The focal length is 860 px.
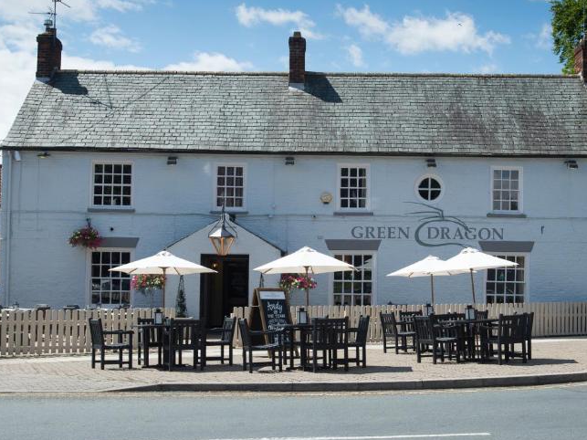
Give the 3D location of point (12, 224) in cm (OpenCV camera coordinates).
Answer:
(-848, 12, 2632)

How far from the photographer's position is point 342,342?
1577cm

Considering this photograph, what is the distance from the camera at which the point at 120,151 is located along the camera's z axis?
86.7 feet

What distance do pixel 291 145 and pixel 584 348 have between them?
11046mm

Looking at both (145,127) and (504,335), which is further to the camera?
(145,127)

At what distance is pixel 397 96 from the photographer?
28.6m

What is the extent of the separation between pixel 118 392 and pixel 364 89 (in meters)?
17.8

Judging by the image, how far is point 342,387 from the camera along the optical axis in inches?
538

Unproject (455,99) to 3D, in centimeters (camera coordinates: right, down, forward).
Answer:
(537, -402, 2843)

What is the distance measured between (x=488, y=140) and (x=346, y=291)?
651 centimetres

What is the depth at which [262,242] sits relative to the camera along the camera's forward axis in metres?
25.1

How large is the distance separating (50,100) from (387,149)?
1100 centimetres

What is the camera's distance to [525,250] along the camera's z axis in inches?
1030

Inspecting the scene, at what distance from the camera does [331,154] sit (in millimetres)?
26306

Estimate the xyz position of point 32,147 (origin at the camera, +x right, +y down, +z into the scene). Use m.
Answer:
(-7.88, -2.19, 26.34)

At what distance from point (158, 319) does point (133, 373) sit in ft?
6.11

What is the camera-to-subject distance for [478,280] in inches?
1031

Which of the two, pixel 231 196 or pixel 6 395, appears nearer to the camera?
pixel 6 395

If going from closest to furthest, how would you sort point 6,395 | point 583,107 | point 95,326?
point 6,395
point 95,326
point 583,107

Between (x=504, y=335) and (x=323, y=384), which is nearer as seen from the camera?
(x=323, y=384)

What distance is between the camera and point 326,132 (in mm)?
27016

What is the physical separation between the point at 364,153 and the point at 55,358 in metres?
11.7

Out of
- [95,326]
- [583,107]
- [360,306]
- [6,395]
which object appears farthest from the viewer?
[583,107]
